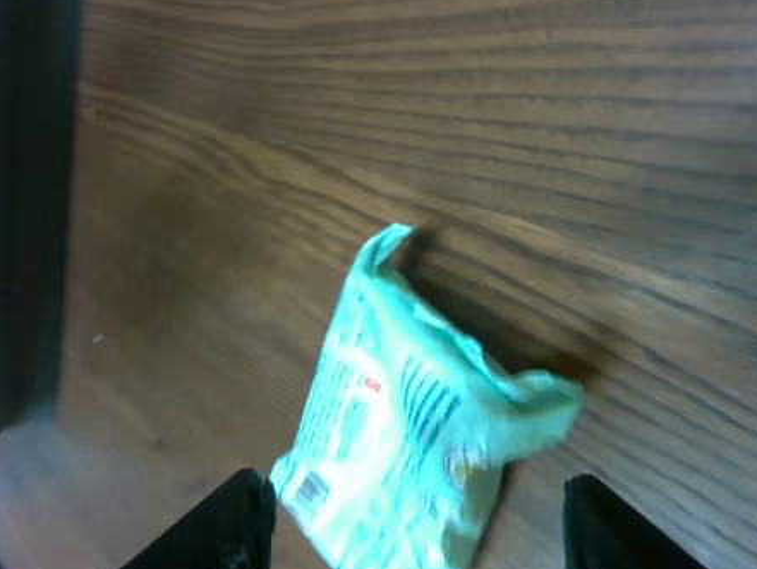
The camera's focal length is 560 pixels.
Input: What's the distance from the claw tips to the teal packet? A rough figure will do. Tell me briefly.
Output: Distance is 5 cm.
